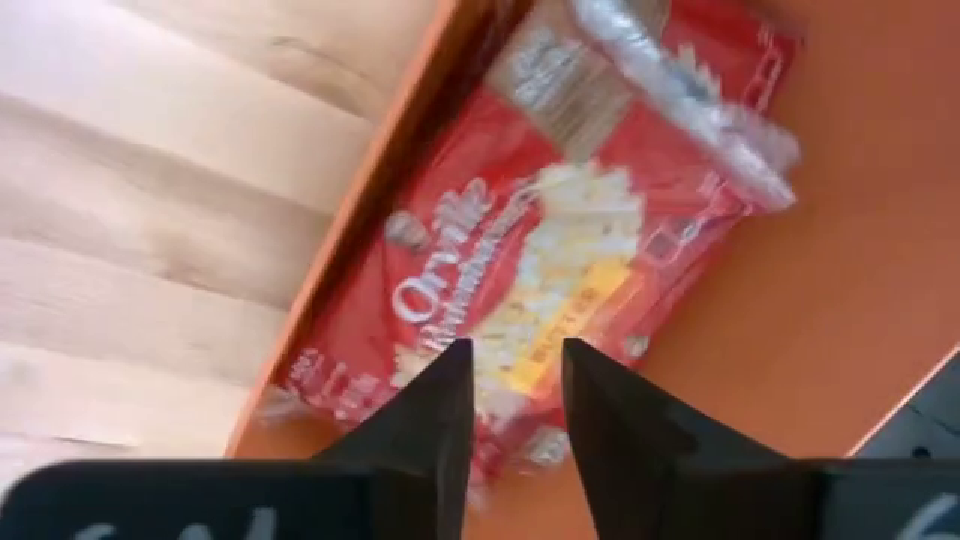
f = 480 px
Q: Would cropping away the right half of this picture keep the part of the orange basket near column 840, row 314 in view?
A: no
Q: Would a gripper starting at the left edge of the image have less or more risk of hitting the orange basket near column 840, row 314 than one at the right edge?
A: less
